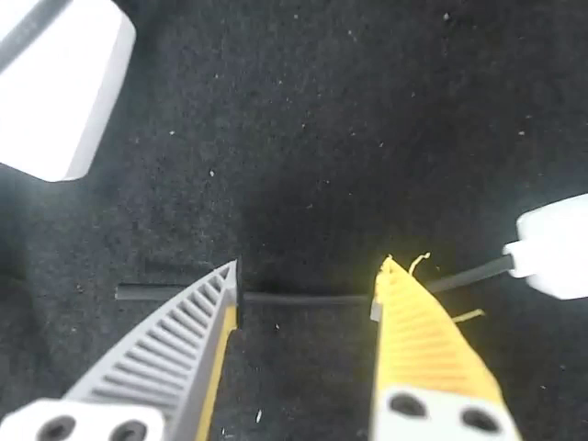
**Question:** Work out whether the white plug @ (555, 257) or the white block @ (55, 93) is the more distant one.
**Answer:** white plug

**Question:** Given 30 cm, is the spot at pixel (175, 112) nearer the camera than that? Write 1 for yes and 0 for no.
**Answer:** 1

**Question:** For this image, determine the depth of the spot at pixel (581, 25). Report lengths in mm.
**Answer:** 140

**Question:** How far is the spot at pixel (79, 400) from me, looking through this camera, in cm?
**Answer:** 7.6

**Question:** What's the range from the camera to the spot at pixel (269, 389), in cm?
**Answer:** 15.0

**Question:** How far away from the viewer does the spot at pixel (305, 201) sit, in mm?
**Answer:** 141

